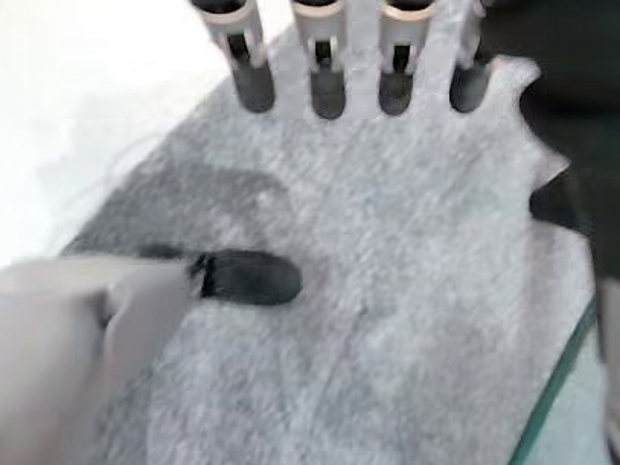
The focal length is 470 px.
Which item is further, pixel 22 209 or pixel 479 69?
pixel 22 209

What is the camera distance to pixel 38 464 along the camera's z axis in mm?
198

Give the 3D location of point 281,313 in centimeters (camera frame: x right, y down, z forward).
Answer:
(-3.6, 10.3, 62.1)

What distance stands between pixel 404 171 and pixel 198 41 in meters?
0.315

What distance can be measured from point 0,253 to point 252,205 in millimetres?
296

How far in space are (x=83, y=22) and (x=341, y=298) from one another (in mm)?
475

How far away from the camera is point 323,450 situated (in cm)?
62.2

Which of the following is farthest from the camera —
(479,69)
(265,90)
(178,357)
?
(178,357)

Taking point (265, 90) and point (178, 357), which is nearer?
point (265, 90)

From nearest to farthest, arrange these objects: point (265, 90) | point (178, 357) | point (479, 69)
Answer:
point (479, 69) < point (265, 90) < point (178, 357)

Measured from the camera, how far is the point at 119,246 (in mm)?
614

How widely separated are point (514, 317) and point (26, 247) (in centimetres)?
63.0

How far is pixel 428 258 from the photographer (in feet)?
2.089

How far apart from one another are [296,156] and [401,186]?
14.6cm

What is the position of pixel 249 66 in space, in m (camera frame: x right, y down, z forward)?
(-0.018, -0.051, 0.148)

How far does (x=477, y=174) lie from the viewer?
64.0 cm

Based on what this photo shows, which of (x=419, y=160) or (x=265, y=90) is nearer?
(x=265, y=90)

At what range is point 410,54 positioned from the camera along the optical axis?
134 millimetres

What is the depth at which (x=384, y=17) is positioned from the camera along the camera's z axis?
0.373 ft

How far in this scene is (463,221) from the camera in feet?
2.099

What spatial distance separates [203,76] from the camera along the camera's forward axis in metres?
0.630

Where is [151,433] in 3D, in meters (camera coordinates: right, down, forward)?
(-0.188, 0.242, 0.612)

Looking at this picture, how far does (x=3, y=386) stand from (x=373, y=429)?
51.5 centimetres
